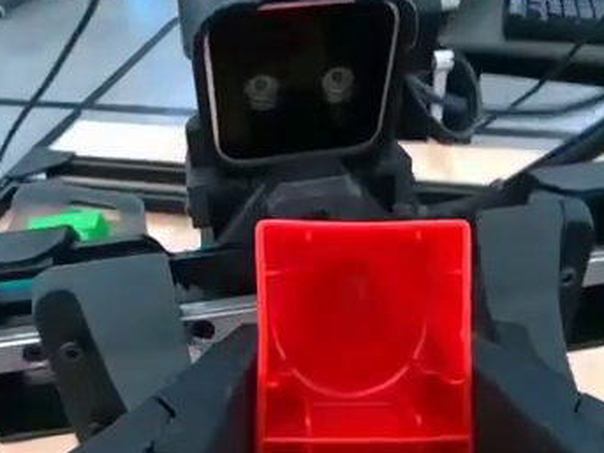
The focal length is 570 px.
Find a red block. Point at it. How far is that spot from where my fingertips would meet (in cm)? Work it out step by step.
Where the fingertips would meet: pixel (342, 341), depth: about 11.0 cm
Red block: pixel (365, 282), depth: about 8.5 cm
Forward = object depth - fingertip depth = 8.5 - 11.0 = -2.5 cm
Right of the fingertips: about 0.1 cm
Down from the fingertips: about -1.3 cm
Total distance = sqrt(forward^2 + right^2 + down^2) = sqrt((-2.5)^2 + 0.1^2 + (-1.3)^2) = 2.8 cm
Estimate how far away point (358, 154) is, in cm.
15.5
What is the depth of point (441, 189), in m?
0.587
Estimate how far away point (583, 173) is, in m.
0.149
